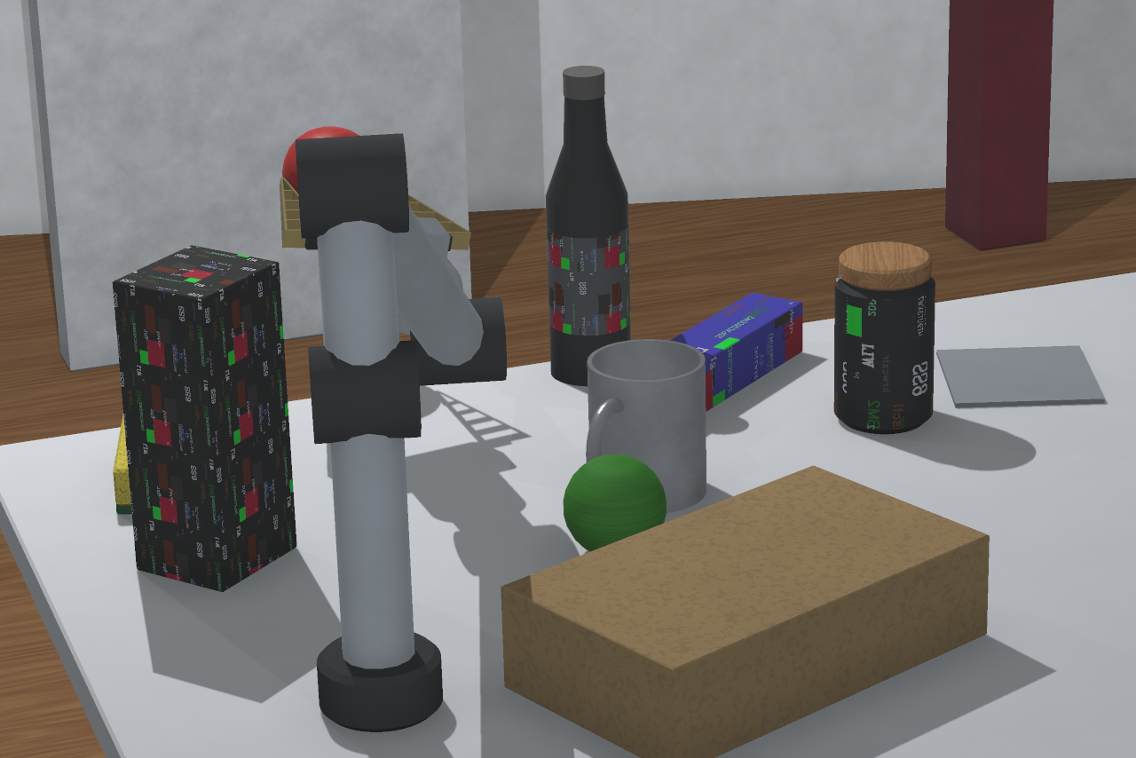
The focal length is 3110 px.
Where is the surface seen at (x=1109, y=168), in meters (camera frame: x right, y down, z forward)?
(0.849, -0.330, 4.881)

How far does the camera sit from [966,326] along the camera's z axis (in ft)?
7.823

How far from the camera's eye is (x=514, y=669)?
1.830 metres

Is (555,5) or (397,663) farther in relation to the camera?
(555,5)

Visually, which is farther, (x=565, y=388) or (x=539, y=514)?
(x=565, y=388)

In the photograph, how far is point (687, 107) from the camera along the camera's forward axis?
4788mm

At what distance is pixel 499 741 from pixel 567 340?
0.554m

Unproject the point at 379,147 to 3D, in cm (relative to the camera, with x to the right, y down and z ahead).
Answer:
(-10.4, -12.8, 171.9)

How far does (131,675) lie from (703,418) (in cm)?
43.5

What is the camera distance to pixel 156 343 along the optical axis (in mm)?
1934

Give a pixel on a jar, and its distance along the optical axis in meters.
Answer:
(884, 337), 2.156 meters

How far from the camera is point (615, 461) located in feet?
6.516

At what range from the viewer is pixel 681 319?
435.4 cm

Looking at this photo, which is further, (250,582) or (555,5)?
(555,5)

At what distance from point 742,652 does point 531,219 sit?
3060mm

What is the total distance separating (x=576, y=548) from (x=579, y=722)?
9.72 inches

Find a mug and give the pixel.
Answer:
(651, 412)

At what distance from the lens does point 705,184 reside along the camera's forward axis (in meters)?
4.835

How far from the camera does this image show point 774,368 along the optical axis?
230.9 centimetres
